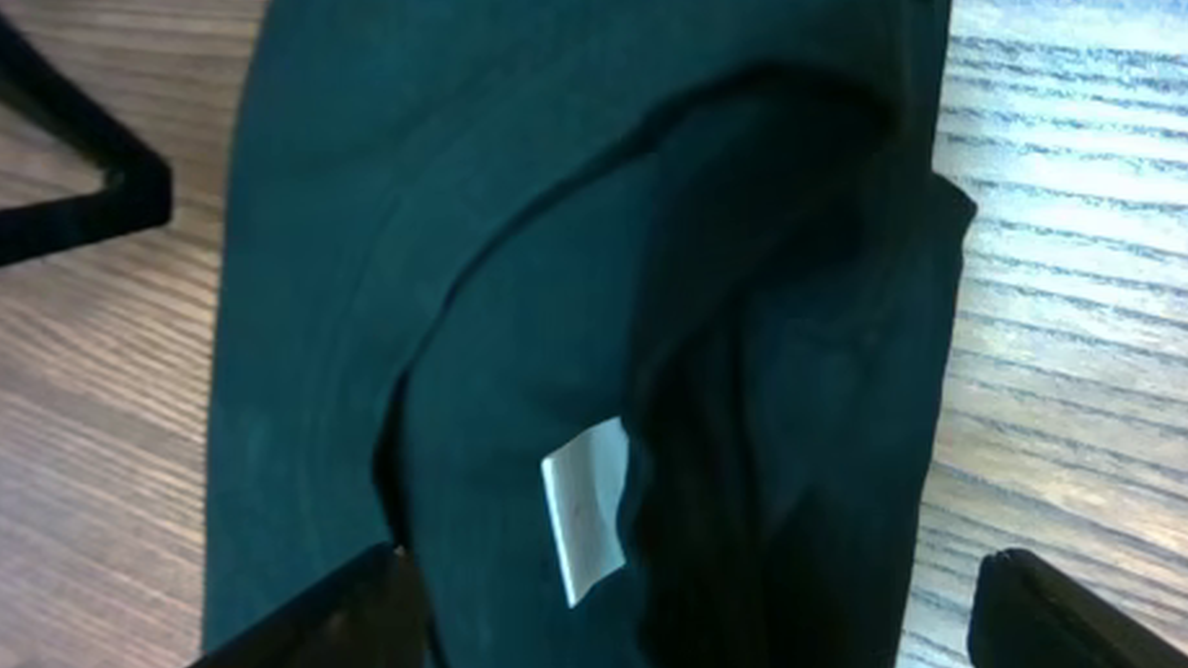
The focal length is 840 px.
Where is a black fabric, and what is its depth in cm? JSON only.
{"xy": [591, 211], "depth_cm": 19.3}
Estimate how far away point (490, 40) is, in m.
0.197
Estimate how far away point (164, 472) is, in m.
0.247
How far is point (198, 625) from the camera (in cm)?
24.8
